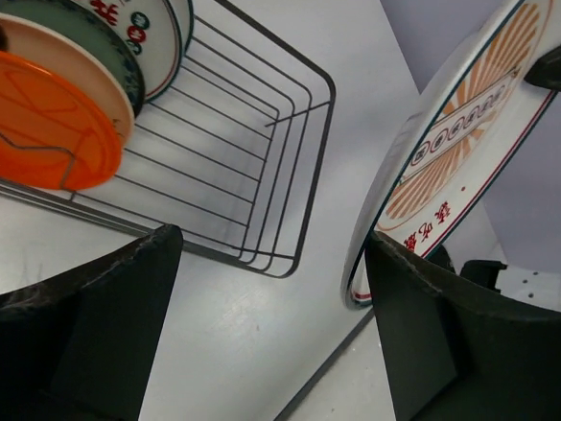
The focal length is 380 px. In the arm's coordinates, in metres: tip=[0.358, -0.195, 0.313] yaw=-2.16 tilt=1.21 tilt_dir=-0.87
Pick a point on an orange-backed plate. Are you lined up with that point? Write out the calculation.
Orange-backed plate: pixel (46, 137)
Where the gripper would land, going straight down: (109, 264)
Offset right in the picture ≈ -0.075 m
Offset up in the picture ≈ 0.092 m
Picture right, in the arm's axes = (cos(yaw), sin(yaw)) = (cos(-2.16), sin(-2.16)) = (-0.556, -0.831)
Picture up, in the arm's axes = (-sin(yaw), cos(yaw)) = (0.831, -0.556)
Move = offset right × picture right + offset up × picture up = -0.075 × (-0.556, -0.831) + 0.092 × (0.831, -0.556) = (0.118, 0.011) m
Goal = tip + move = (0.358, -0.195) + (0.118, 0.011) = (0.476, -0.184) m
Length of the move = √(0.118² + 0.011²) = 0.119 m
Lined up (within 0.02 m)? 0.119 ≥ 0.02, so no
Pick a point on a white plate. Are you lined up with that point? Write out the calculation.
White plate: pixel (451, 152)
Where the gripper would land, going straight down: (109, 264)
Offset right in the picture ≈ 0.084 m
Offset up in the picture ≈ 0.045 m
Picture right, in the arm's axes = (cos(yaw), sin(yaw)) = (cos(-2.16), sin(-2.16)) = (-0.556, -0.831)
Picture up, in the arm's axes = (-sin(yaw), cos(yaw)) = (0.831, -0.556)
Move = offset right × picture right + offset up × picture up = 0.084 × (-0.556, -0.831) + 0.045 × (0.831, -0.556) = (-0.009, -0.095) m
Goal = tip + move = (0.358, -0.195) + (-0.009, -0.095) = (0.349, -0.290) m
Length of the move = √((-0.009)² + (-0.095)²) = 0.095 m
Lined up (within 0.02 m)? 0.095 ≥ 0.02, so no
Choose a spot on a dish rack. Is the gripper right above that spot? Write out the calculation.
Dish rack: pixel (224, 152)
Where the gripper would land, going straight down: (109, 264)
Offset right in the picture ≈ 0.119 m
Offset up in the picture ≈ 0.144 m
Picture right, in the arm's axes = (cos(yaw), sin(yaw)) = (cos(-2.16), sin(-2.16)) = (-0.556, -0.831)
Picture up, in the arm's axes = (-sin(yaw), cos(yaw)) = (0.831, -0.556)
Move = offset right × picture right + offset up × picture up = 0.119 × (-0.556, -0.831) + 0.144 × (0.831, -0.556) = (0.053, -0.179) m
Goal = tip + move = (0.358, -0.195) + (0.053, -0.179) = (0.411, -0.374) m
Length of the move = √(0.053² + (-0.179)²) = 0.187 m
Lined up (within 0.02 m)? 0.187 ≥ 0.02, so no
